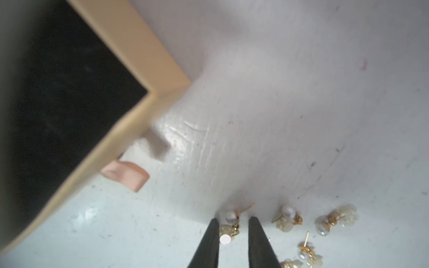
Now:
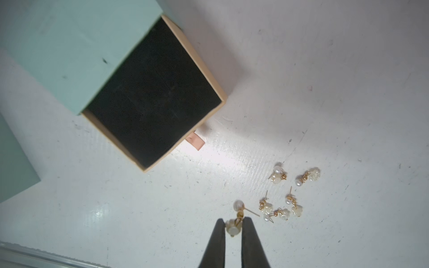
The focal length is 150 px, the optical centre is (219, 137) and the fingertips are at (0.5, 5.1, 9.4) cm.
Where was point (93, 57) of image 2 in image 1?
out of view
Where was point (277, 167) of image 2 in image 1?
[288, 207]
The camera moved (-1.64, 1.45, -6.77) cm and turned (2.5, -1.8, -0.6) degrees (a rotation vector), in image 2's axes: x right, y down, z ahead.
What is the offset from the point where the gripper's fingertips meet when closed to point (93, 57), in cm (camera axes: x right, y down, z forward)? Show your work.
Match in image 1: out of view, so can't triangulate
Estimated depth ≈ 9.4 cm
Right of the camera ≈ -7.9 cm
Down from the camera ≈ -4.6 cm
From the fingertips = (right, down, depth) − fingertips = (-7.9, -4.6, 9.4) − (0.5, 5.1, 9.4) = (-8.4, -9.7, 0.0) cm
Is that point where the fingertips would close? no
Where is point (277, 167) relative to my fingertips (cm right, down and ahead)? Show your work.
Match in image 1: (288, 207)
Lens distortion: small
Without the rotation = (288, 207) rotated by (-2.5, 1.8, 0.6) degrees = (295, 217)
Disparity in y = 217 − 167 = 50 px
Pixels from centre = 217 − 137 = 80 px
Depth = (focal length × move down − pixels from centre × move ahead) ÷ disparity = (150 × 1.45 − 80 × (-6.77)) ÷ 50 = (217.5 − (-541.6)) ÷ 50 = 759.1 ÷ 50 = 15.2 cm
Right of the camera ≈ 5.9 cm
Down from the camera ≈ 2.8 cm
From the fingertips = (right, down, depth) − fingertips = (5.9, 2.8, 15.2) − (0.5, 5.1, 9.4) = (5.4, -2.3, 5.8) cm
Is that point where the fingertips would close? no
